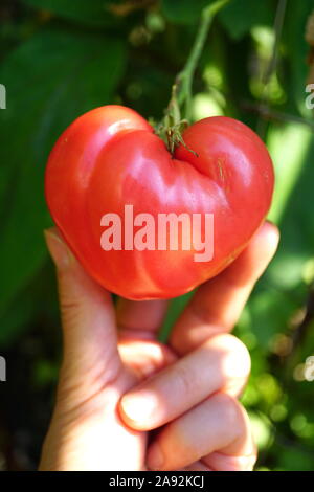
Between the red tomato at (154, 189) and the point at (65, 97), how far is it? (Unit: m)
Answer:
About 0.188 metres.
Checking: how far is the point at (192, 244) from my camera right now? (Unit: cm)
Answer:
Approximately 39.0 centimetres.
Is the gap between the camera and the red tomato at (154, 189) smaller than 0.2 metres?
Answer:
No
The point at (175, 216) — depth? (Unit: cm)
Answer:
It's about 38.3 centimetres away.
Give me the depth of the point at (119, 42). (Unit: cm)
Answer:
57.0 centimetres from the camera.
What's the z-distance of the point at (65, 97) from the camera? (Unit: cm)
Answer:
54.9 centimetres from the camera.
